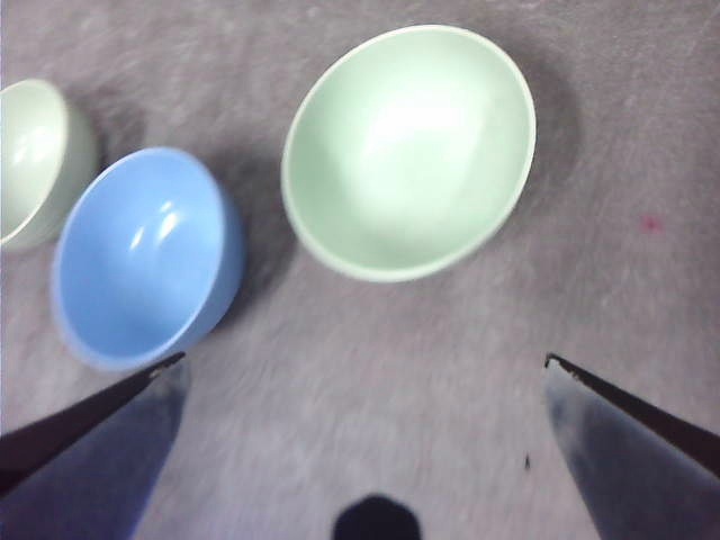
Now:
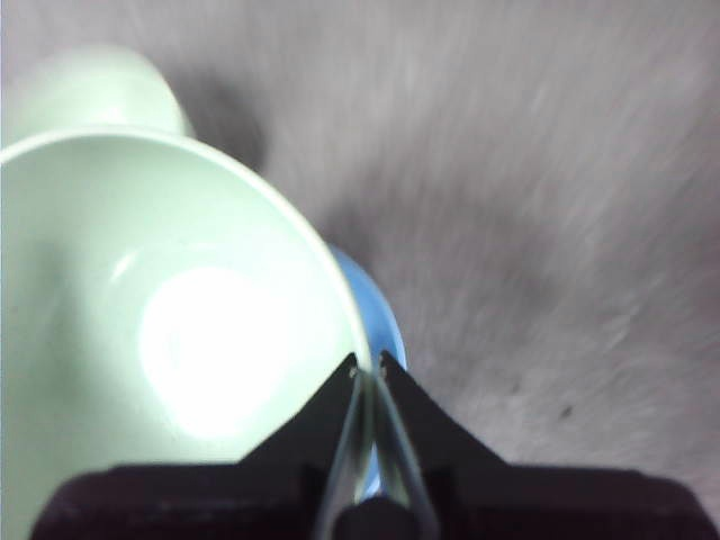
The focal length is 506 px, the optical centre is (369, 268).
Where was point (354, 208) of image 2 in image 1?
[209, 138]
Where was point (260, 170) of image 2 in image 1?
[142, 137]
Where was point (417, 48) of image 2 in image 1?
[230, 15]
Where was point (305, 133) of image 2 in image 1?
[167, 100]
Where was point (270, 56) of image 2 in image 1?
[135, 58]
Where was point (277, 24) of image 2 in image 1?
[136, 35]
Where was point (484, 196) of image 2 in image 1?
[290, 96]
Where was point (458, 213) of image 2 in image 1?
[276, 114]
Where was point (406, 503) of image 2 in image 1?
on the gripper
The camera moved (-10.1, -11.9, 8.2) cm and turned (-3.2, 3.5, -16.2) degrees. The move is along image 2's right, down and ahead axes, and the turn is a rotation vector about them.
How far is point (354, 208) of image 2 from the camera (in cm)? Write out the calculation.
In image 1: (209, 138)
Lens distortion: small
Corrected for the turn = (209, 138) rotated by (3.2, -3.5, 16.2) degrees = (220, 59)
Shift in y = 59 − 208 = -149 px
Pixels from centre = 59 − 268 = -209 px
Depth = (focal length × move down − pixels from centre × move ahead) / shift = (506 × (-11.9) − (-209) × 8.2) / (-149) = (-6021.4 − (-1713.8)) / (-149) = -4307.6 / (-149) = 28.9 cm
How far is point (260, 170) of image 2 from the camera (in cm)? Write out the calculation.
In image 1: (142, 137)
Lens distortion: small
Corrected for the turn = (142, 137) rotated by (3.2, -3.5, 16.2) degrees = (152, 37)
Shift in y = 37 − 170 = -133 px
Pixels from centre = 37 − 268 = -231 px
Depth = (focal length × move down − pixels from centre × move ahead) / shift = (506 × (-11.9) − (-231) × 8.2) / (-133) = (-6021.4 − (-1894.2)) / (-133) = -4127.2 / (-133) = 31.0 cm
